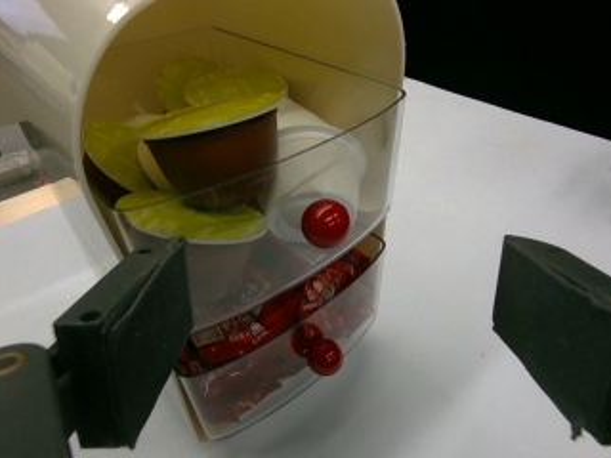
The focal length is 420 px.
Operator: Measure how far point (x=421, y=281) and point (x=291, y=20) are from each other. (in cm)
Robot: 20
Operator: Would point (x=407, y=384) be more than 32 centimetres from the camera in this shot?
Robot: No.
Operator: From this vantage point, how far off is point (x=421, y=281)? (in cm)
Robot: 31
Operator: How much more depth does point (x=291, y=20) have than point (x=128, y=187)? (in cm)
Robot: 3
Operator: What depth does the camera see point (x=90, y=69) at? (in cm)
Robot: 10
